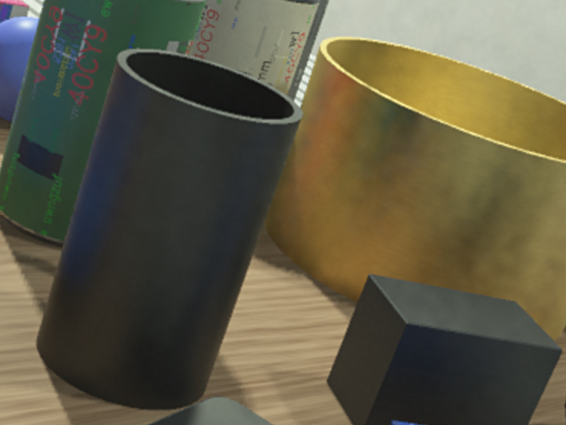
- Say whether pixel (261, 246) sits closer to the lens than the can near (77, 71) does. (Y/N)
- N
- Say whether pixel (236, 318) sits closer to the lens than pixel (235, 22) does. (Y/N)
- Y
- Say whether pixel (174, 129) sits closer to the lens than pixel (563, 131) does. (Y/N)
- Y
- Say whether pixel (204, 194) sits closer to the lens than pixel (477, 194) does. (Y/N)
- Y
